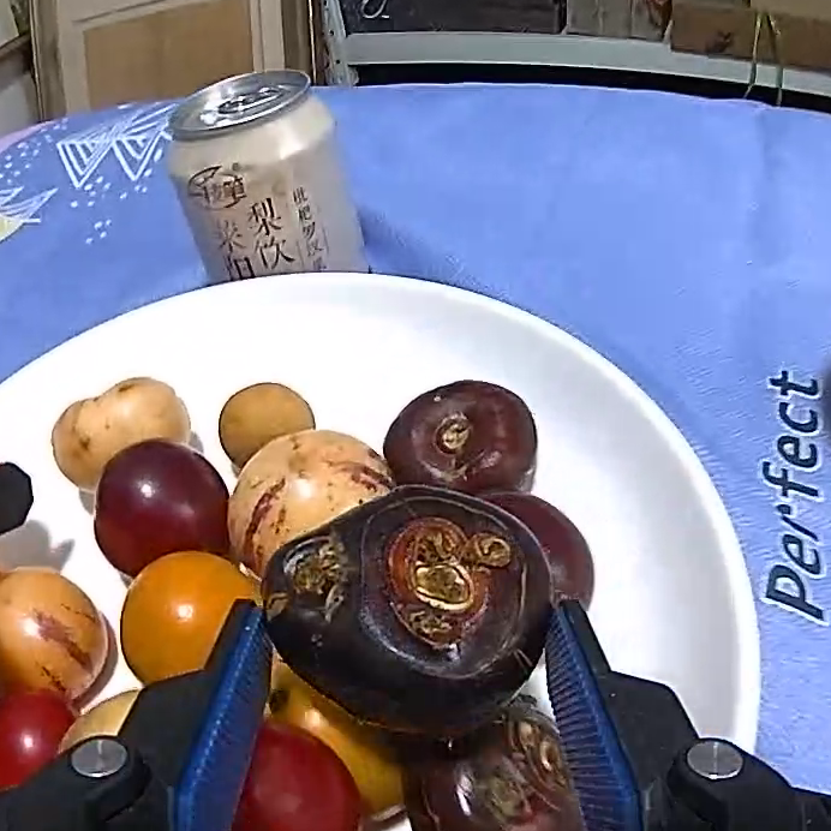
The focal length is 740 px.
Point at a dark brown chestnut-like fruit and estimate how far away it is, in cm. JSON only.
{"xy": [408, 611], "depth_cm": 10.9}
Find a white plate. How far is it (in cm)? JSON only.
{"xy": [362, 341], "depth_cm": 24.1}
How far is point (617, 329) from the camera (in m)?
0.259
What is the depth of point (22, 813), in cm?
6.3
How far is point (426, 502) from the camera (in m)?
0.121
